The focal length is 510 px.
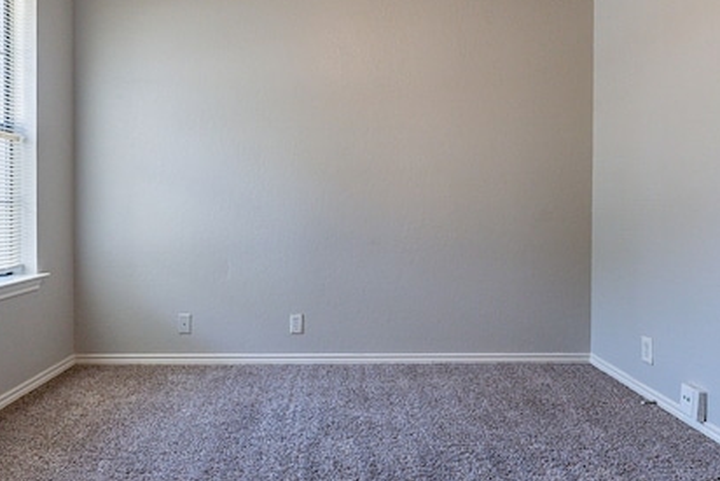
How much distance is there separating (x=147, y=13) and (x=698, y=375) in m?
3.46

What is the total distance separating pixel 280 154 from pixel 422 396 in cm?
159

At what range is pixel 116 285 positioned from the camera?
311 centimetres

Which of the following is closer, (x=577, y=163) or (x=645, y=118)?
(x=645, y=118)

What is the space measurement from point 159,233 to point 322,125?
1205mm

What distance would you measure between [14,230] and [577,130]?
10.8ft

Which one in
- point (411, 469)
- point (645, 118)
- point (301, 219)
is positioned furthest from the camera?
point (301, 219)

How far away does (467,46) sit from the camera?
306 centimetres

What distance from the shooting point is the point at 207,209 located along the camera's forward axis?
3084 millimetres

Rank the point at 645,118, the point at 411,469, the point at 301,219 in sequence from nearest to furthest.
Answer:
the point at 411,469
the point at 645,118
the point at 301,219

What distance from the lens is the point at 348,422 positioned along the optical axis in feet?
7.83

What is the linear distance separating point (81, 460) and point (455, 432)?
1.52 m

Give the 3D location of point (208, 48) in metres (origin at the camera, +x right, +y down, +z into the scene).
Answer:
(-0.93, -1.19, 2.98)

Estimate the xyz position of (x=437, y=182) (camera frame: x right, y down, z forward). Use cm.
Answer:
(48, -37, 315)

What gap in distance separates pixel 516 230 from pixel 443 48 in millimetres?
1214

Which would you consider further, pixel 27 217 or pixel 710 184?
pixel 27 217

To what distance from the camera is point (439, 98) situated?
309 cm

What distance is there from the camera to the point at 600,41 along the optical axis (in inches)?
119

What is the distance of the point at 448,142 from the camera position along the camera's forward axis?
10.2 ft

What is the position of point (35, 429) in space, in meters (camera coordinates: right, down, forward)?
(-1.43, 0.82, 2.26)

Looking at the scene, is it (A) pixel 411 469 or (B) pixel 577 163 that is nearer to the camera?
(A) pixel 411 469

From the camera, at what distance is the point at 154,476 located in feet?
6.24

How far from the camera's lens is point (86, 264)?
3.08m
